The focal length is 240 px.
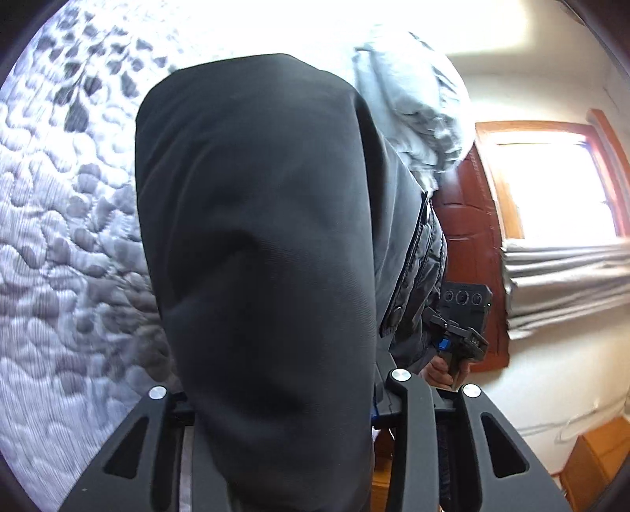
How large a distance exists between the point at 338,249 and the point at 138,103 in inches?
8.42

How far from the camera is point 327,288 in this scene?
6.5 cm

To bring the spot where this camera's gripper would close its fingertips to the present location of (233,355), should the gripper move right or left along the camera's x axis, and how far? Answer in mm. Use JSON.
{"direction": "left", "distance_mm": 22}

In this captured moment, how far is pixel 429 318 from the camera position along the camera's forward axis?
0.25 m

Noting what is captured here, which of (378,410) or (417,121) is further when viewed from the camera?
(417,121)

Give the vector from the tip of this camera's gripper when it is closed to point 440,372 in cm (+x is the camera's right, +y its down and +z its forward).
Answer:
(18.5, 11.9, 17.2)

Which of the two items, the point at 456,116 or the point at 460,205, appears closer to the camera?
the point at 456,116

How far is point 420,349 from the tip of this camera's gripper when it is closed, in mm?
179

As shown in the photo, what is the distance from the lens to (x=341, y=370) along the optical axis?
0.06 m

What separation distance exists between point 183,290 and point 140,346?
0.280 feet

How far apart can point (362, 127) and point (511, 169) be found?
1887mm

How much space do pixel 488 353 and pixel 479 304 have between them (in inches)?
47.51

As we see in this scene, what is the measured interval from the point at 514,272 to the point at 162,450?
1530 mm

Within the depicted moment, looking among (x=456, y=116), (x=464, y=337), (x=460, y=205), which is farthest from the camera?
(x=460, y=205)

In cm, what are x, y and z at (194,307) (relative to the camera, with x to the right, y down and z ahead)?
(-3.5, 1.1, 6.4)

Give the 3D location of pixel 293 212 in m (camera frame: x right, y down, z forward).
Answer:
(-0.006, -0.015, 0.064)

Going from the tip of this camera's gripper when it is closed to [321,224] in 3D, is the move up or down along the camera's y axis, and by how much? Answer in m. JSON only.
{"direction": "up", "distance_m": 0.047}

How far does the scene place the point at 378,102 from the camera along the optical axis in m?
0.76

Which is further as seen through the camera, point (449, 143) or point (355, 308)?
point (449, 143)

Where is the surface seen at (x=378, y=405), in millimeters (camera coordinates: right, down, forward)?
(22, 47, 72)

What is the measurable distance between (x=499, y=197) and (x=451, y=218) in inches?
17.50

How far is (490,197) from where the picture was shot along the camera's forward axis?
3.991 ft

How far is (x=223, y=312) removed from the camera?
0.06m

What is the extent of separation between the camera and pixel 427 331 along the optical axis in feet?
0.84

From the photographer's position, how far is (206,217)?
0.06m

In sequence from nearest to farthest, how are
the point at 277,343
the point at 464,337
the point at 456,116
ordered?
the point at 277,343 < the point at 464,337 < the point at 456,116

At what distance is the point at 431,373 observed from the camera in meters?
0.31
